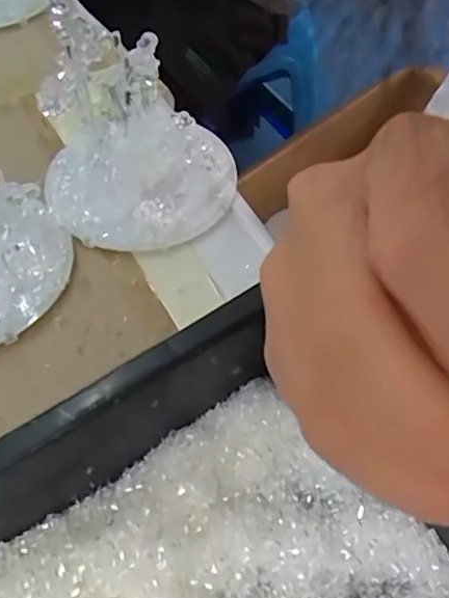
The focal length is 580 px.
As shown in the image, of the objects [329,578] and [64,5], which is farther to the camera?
[64,5]

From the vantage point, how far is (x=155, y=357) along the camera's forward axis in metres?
0.232

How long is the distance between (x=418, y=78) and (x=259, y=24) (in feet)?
0.876

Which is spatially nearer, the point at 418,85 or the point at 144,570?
the point at 144,570

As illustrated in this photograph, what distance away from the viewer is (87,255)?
372mm

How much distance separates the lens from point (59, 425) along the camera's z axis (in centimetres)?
21.4

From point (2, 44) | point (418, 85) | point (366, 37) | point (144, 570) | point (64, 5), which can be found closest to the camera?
point (144, 570)

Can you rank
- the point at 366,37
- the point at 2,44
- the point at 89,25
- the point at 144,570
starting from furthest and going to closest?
the point at 366,37 > the point at 2,44 > the point at 89,25 > the point at 144,570

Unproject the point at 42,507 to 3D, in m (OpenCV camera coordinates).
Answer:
(-0.078, 0.089, 0.249)

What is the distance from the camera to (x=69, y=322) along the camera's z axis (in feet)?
1.138

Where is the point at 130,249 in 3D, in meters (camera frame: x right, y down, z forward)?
(-0.060, -0.032, 0.372)

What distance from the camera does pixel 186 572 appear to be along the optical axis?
0.810 feet

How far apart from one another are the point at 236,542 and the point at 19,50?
0.472 metres

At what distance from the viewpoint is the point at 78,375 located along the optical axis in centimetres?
33.5

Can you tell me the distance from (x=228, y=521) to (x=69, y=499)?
71mm

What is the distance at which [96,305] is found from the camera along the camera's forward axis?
35.7 centimetres

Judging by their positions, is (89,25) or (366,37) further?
(366,37)

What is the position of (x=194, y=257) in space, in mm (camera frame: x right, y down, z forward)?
(-19, -26, 373)

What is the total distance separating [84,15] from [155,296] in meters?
0.174

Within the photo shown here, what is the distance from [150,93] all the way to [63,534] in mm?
284

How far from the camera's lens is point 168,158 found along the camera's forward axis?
40.6cm

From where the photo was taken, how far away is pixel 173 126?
1.348 feet

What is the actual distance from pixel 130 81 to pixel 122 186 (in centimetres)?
7.1
